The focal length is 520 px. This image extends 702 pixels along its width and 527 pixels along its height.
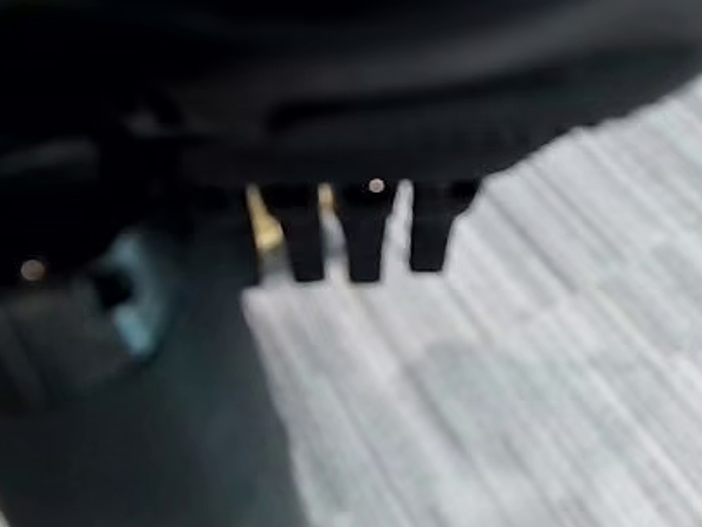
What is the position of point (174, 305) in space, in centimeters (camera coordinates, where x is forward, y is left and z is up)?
(6.3, 2.1, -0.5)

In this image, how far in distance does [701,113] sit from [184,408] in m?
0.79

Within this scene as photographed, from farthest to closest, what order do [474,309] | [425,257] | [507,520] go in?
[474,309] → [507,520] → [425,257]

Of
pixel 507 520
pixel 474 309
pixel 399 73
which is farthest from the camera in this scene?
pixel 474 309

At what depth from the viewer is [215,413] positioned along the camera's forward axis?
6.9 centimetres

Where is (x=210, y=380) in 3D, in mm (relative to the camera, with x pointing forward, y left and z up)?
(68, 18, -15)

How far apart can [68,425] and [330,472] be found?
552 mm

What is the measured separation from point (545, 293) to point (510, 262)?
0.181ft

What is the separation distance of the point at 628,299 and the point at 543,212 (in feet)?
0.47

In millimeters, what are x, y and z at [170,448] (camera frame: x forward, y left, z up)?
(65, 22, -23)

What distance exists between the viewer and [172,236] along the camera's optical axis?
64mm

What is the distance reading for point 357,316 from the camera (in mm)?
639

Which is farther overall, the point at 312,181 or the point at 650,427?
the point at 650,427

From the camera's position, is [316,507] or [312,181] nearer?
[312,181]

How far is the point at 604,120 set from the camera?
60mm

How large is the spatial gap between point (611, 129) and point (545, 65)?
0.72 m

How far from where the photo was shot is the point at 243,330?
76 mm

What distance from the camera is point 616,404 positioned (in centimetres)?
54.8

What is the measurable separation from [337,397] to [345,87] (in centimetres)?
57.4

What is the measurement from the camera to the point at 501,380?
1.894 ft

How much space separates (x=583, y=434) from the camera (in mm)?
541

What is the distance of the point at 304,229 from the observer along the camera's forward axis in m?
0.11

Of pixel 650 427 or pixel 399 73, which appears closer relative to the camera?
pixel 399 73
